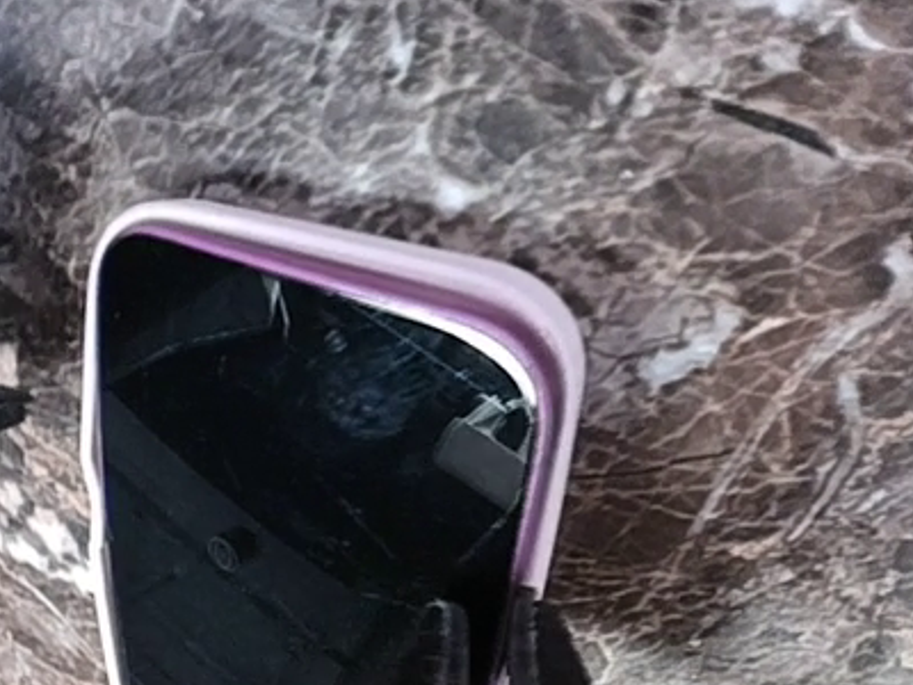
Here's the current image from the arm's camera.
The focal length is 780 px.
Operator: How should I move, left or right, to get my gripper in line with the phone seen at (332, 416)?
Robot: Relative to my fingers, the phone seen at (332, 416) is on my left.
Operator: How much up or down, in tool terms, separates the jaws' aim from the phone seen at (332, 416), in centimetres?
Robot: Relative to where the jaws point in the wrist view, the phone seen at (332, 416) is 2.6cm up.
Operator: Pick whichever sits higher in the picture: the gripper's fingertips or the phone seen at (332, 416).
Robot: The phone seen at (332, 416) is higher in the picture.
